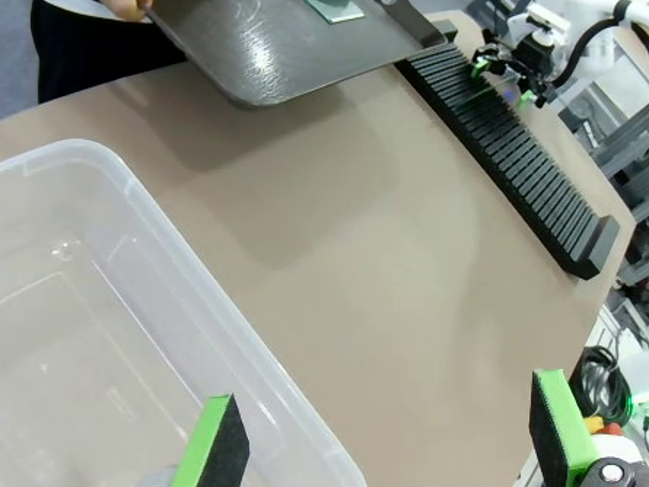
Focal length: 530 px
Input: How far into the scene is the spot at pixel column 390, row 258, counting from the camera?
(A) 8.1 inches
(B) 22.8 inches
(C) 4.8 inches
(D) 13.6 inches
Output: (B)
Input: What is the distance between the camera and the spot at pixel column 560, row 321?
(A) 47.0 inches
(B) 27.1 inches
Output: (B)
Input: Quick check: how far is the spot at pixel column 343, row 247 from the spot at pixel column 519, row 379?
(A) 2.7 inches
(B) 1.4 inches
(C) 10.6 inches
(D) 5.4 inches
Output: (C)
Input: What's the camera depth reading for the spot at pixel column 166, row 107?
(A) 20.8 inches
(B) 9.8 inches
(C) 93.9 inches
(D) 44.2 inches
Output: (A)
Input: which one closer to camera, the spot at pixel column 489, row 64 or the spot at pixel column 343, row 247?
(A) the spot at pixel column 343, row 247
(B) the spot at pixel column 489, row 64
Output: (A)
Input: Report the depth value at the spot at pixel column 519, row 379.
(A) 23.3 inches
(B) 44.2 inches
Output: (A)
